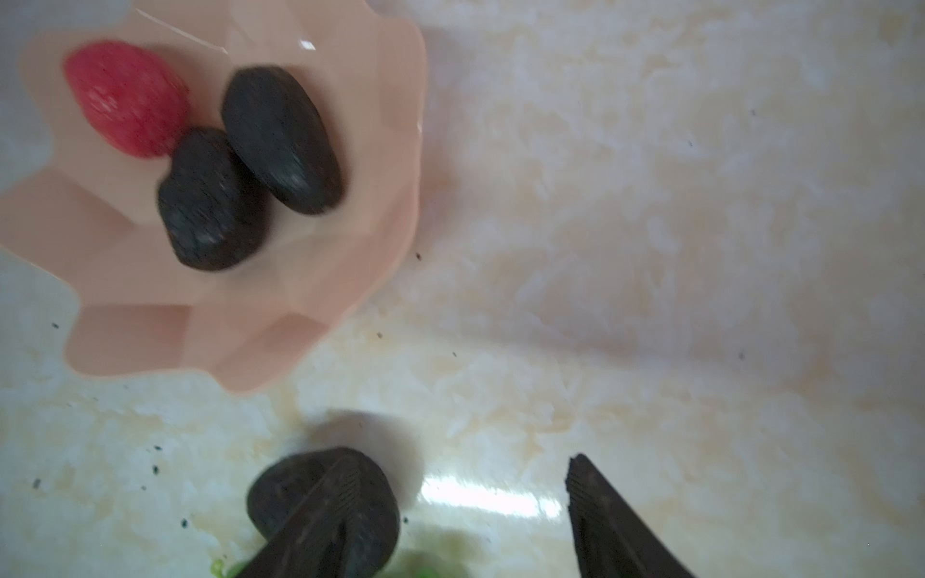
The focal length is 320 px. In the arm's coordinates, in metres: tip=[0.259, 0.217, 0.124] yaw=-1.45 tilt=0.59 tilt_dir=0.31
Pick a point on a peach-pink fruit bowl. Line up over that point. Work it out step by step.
Peach-pink fruit bowl: pixel (232, 323)
Where the gripper would land: (478, 392)
Error right in the picture ≈ -0.145 m
Error up in the picture ≈ 0.041 m
Picture right, in the arm's axes = (cos(yaw), sin(yaw)) = (cos(-1.45), sin(-1.45)) = (0.121, -0.993)
Picture up, in the arm's axes = (-sin(yaw), cos(yaw)) = (0.993, 0.121)
Move = error right × picture right + error up × picture up = -0.145 × (0.121, -0.993) + 0.041 × (0.993, 0.121) = (0.023, 0.149) m
Goal = tip + move = (0.259, 0.217) + (0.023, 0.149) = (0.282, 0.366) m
Length of the move = √(0.023² + 0.149²) = 0.151 m
Lined up already (within 0.02 m)? 0.151 ≥ 0.02, so no
